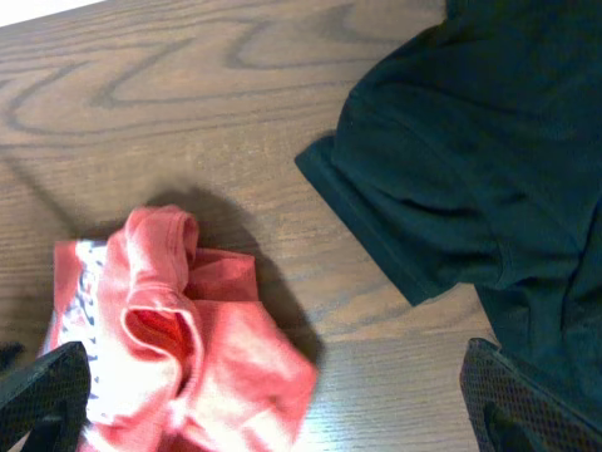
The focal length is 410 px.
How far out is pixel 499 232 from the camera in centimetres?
30.6

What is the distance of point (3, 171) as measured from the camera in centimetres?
38.9

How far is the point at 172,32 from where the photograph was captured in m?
0.383

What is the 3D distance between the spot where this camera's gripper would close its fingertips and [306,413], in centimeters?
25.7

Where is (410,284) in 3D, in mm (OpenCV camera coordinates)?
(82, 44, 313)

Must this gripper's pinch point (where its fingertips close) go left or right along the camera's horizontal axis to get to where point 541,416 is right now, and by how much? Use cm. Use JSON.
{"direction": "right", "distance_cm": 4.7}

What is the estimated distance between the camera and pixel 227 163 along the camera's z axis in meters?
0.360

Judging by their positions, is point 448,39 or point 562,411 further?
point 448,39

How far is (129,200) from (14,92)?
18.3cm

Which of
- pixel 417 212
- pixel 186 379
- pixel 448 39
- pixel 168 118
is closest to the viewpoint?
pixel 186 379

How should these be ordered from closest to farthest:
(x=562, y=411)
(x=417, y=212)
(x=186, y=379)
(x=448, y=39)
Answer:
(x=562, y=411) < (x=186, y=379) < (x=417, y=212) < (x=448, y=39)

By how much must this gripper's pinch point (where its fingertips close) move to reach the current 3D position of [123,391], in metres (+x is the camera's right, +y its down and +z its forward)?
(-0.119, 0.083, 0.186)

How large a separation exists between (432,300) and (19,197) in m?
0.395

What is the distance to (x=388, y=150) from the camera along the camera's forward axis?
1.068 feet

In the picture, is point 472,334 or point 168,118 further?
point 168,118

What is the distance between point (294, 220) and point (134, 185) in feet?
0.505

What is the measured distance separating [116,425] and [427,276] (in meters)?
0.251

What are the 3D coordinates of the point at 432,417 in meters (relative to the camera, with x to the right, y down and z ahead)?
(0.098, 0.144, 0.313)

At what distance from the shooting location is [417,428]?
31.3cm

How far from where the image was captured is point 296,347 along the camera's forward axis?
13.07 inches

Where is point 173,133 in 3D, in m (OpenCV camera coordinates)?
(-0.119, -0.086, 0.370)

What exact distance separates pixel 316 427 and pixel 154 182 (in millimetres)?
251

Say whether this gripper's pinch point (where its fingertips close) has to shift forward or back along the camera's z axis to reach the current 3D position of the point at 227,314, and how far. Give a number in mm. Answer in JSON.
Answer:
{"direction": "forward", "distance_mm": 214}

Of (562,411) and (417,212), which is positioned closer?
(562,411)

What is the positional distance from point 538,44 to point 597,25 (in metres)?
0.041

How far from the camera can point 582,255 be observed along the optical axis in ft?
0.979

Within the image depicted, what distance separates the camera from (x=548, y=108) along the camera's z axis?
12.46 inches
